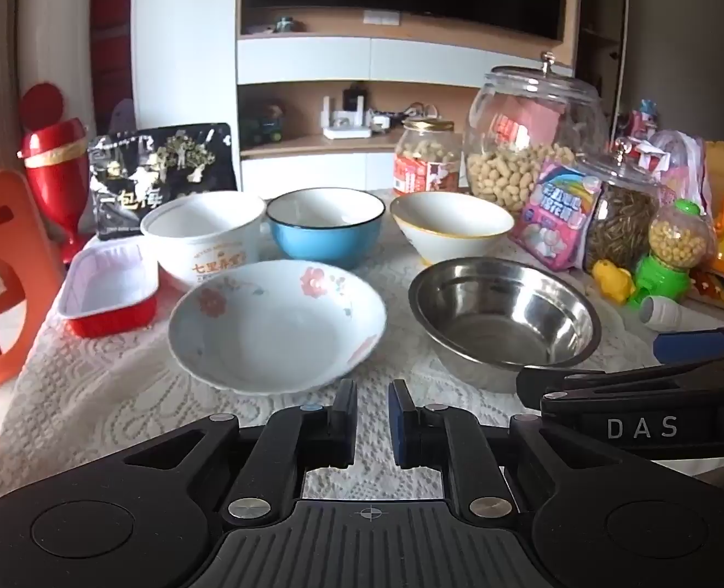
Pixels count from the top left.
the surface at (x=34, y=269) camera distance (millimeters): 533
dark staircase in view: NO.
